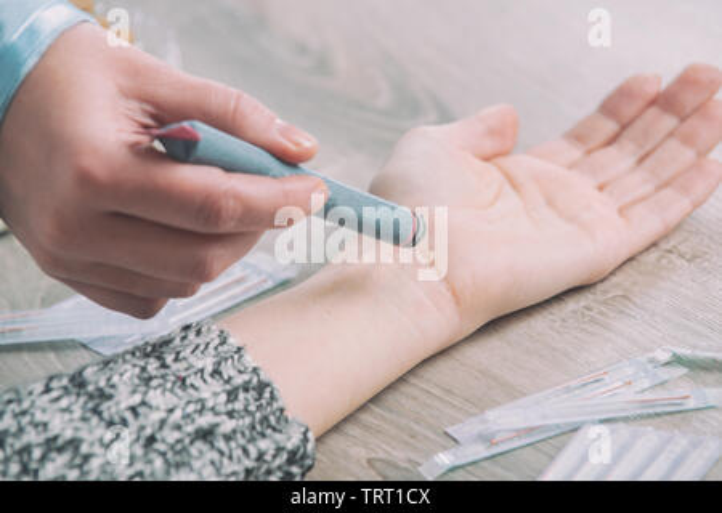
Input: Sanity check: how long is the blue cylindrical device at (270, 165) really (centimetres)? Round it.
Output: Taking its longest dimension, the blue cylindrical device at (270, 165) measures about 12 cm.
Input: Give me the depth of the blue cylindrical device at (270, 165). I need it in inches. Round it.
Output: The depth of the blue cylindrical device at (270, 165) is 19 in.
